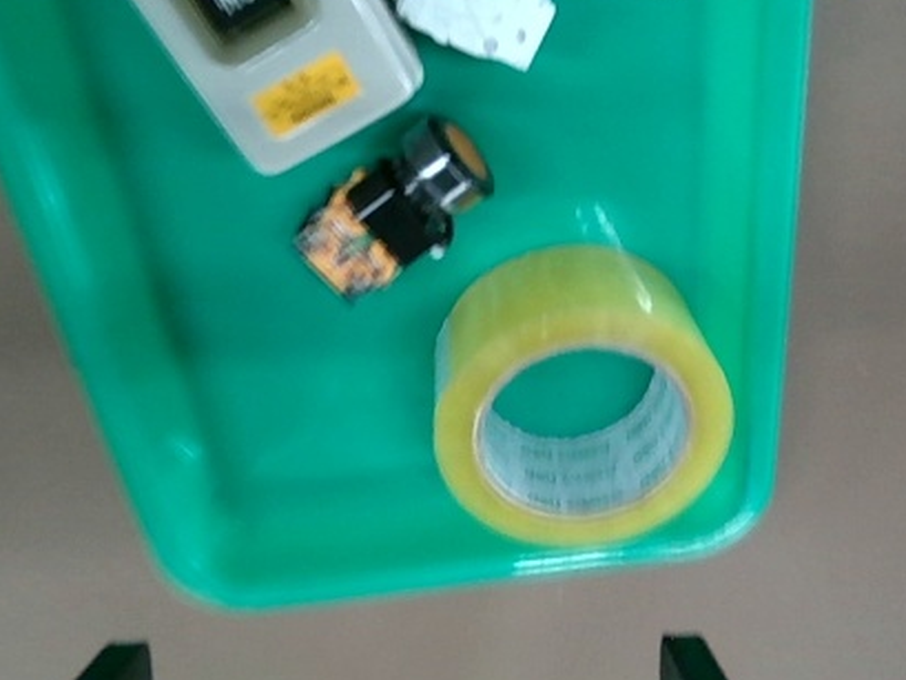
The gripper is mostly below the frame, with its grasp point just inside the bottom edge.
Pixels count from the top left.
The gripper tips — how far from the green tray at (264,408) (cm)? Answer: approx 21.8 cm
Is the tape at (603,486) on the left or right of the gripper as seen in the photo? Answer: Confirmed: right.
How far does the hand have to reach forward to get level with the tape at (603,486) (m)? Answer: The tape at (603,486): 0.186 m.
